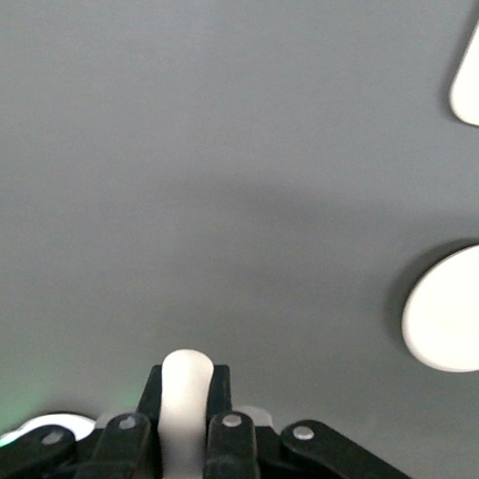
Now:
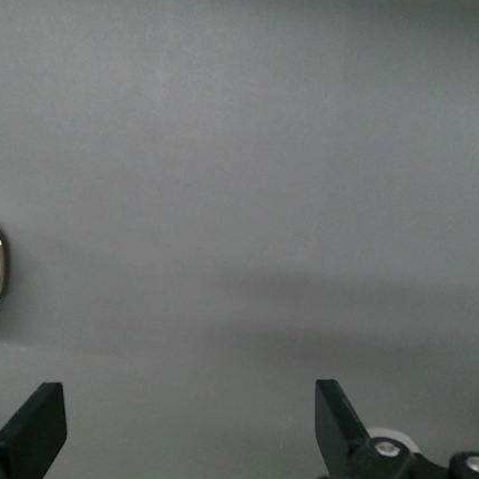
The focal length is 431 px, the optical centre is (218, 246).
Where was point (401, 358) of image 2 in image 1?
[274, 254]
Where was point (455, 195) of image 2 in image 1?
[354, 74]
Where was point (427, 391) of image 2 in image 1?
[297, 290]
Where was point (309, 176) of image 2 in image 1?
[187, 27]
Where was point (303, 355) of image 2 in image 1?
[170, 241]
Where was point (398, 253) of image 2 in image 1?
[283, 136]
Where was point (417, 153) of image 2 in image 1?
[318, 14]
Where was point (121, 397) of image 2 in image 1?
out of view
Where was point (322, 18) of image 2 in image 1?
out of view
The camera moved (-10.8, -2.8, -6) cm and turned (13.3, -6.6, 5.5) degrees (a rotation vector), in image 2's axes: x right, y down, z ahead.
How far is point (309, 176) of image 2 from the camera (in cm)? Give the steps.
Match in image 1: (187, 27)
Lens distortion: small
With the camera's turn undone = (187, 27) rotated by (-13.3, 6.6, -5.5) degrees = (223, 143)
Disparity in x = 223 - 309 = -86 px
Pixels from centre = 223 - 218 = 5 px
Depth = (focal length * move right - pixels from centre * move ahead) / disparity = (431 * (-10.8) - 5 * (-6)) / (-86) = (-4654.8 - (-30)) / (-86) = -4624.8 / (-86) = 53.8 cm
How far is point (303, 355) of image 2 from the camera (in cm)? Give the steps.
Match in image 1: (170, 241)
Lens distortion: small
With the camera's turn undone = (170, 241) rotated by (-13.3, 6.6, -5.5) degrees = (224, 345)
Disparity in x = 224 - 303 = -79 px
Pixels from centre = 224 - 218 = 6 px
Depth = (focal length * move right - pixels from centre * move ahead) / disparity = (431 * (-10.8) - 6 * (-6)) / (-79) = (-4654.8 - (-36)) / (-79) = -4618.8 / (-79) = 58.5 cm
